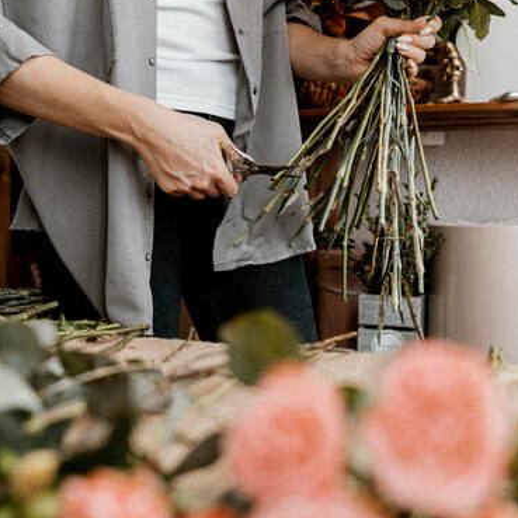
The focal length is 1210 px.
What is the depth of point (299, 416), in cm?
72.3
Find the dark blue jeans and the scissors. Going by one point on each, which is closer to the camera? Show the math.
Dark blue jeans: at (191, 274), depth: about 160.7 cm
Scissors: at (250, 164), depth: about 142.7 cm
Comparison: 142.7 < 160.7
Closer to the camera: scissors
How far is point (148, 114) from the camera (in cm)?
135.5
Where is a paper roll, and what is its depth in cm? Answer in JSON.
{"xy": [504, 289], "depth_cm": 192.7}
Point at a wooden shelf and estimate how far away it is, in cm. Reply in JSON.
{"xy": [483, 115], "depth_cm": 211.6}
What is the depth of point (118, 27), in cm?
142.3
